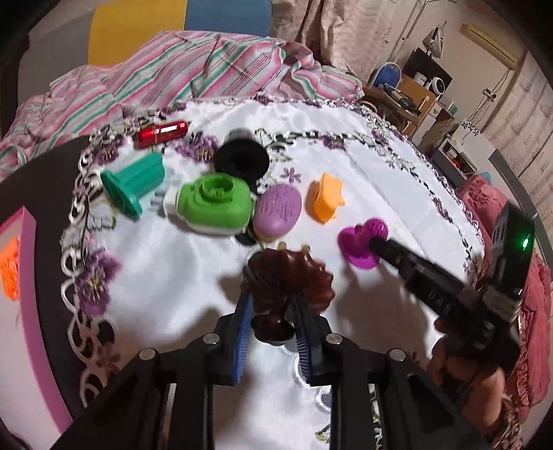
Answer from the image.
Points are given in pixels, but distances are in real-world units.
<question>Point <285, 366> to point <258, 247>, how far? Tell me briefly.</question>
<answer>From point <285, 366> to point <258, 247> it is 105 millimetres.</answer>
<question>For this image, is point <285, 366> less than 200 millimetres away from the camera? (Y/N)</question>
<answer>Y</answer>
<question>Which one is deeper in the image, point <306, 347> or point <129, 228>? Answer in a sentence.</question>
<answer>Ranking point <129, 228> and point <306, 347> by depth, the farther comes out as point <129, 228>.</answer>
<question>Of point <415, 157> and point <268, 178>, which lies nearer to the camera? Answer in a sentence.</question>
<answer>Of point <415, 157> and point <268, 178>, the shallower in depth is point <268, 178>.</answer>
